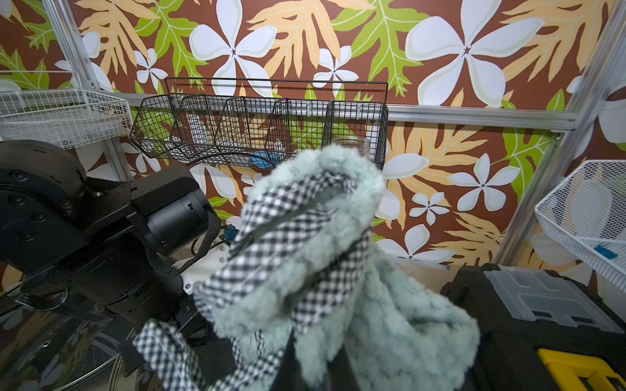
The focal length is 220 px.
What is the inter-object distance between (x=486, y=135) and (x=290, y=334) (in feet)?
1.981

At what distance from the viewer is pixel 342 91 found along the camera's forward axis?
51.3cm

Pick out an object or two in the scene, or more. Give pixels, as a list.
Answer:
- cloth (338, 270)

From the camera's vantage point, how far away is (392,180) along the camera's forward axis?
58.4 cm

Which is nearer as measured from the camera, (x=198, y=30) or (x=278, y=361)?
(x=278, y=361)

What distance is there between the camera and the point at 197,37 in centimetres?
53.3

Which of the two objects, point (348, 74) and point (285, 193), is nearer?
point (285, 193)

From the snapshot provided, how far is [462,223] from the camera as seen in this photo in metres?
0.593

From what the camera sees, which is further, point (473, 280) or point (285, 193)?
point (473, 280)

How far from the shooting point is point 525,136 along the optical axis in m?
0.475

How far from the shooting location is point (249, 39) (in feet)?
1.667

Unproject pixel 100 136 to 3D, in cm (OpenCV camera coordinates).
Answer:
(-53.7, -13.8, 55.9)

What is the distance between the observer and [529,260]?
0.533 metres

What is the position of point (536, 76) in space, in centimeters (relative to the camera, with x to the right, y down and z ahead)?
(43.8, -21.5, 42.6)

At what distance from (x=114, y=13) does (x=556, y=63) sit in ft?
3.241

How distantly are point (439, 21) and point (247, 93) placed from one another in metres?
0.439

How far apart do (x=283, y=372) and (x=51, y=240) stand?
18.7 cm

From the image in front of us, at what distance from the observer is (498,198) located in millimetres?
544
